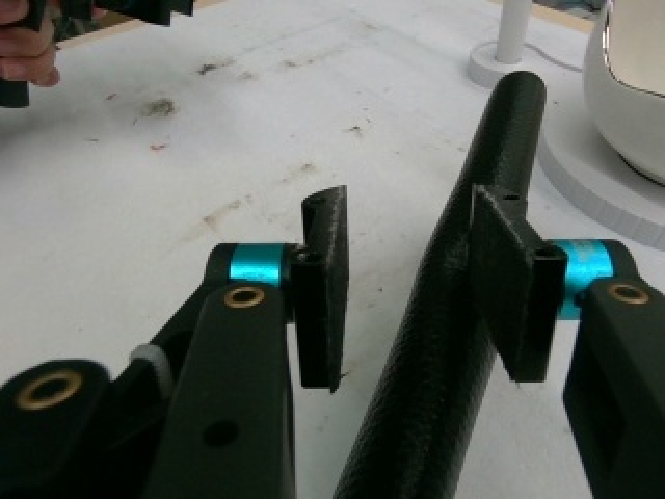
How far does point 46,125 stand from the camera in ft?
1.181

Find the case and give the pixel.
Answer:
(454,302)

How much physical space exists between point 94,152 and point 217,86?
109mm

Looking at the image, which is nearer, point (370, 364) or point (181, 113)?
point (370, 364)

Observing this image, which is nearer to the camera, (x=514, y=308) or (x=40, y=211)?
(x=514, y=308)

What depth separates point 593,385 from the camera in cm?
7.0

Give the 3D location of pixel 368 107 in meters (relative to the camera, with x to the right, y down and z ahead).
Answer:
(0.027, -0.105, 0.331)

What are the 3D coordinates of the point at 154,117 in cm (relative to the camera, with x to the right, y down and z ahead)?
(-13.2, -9.9, 35.2)

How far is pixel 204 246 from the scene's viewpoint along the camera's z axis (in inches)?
9.92

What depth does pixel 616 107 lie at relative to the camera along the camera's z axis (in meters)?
0.205

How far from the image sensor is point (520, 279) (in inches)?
3.29

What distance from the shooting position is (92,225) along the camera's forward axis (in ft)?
0.899

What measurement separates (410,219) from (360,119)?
0.108 m

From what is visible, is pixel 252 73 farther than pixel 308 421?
Yes

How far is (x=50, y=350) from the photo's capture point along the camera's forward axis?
21.8cm

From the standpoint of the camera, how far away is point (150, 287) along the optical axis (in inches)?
9.31

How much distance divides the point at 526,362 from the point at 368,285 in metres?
0.136

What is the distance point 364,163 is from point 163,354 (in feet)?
0.748
